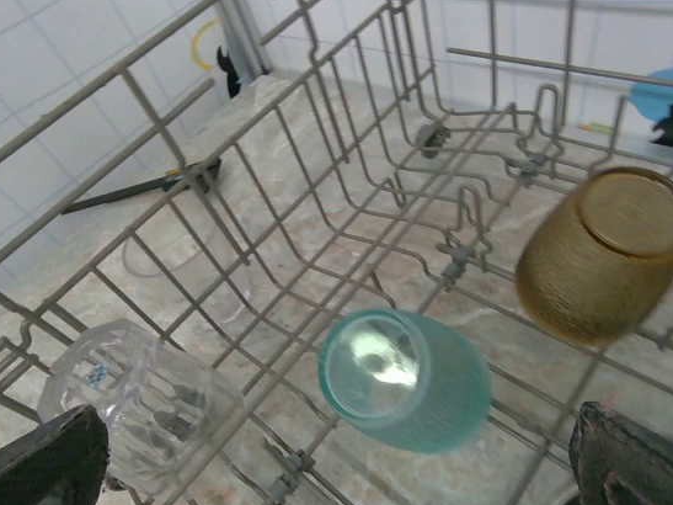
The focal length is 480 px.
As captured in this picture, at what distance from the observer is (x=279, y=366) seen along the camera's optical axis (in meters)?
0.381

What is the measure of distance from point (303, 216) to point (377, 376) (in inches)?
11.44

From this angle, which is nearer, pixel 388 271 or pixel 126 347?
pixel 126 347

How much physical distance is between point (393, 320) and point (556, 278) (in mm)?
86

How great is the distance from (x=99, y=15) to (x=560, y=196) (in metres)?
0.563

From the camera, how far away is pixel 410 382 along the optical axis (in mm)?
209

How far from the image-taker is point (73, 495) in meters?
0.083

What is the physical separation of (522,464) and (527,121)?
34.1 centimetres

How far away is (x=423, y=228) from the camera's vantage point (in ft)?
1.420

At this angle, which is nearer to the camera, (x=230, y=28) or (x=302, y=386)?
(x=302, y=386)

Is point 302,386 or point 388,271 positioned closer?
point 302,386

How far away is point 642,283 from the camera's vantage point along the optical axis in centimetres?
21.4

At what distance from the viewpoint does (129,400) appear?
23.5 cm

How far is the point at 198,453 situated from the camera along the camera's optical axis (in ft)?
0.886

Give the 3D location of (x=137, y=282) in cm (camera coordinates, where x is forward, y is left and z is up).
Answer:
(49.3, 20.6, -3.1)

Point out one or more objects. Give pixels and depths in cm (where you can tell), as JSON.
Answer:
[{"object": "amber cup", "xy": [605, 254], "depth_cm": 21.1}, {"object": "ribbed clear cup", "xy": [138, 389]}, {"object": "teal cup", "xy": [409, 377], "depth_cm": 21.0}]

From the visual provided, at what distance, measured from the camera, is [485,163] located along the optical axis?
46.3 centimetres

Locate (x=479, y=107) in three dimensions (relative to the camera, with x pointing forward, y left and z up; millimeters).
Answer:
(552, -163, 165)
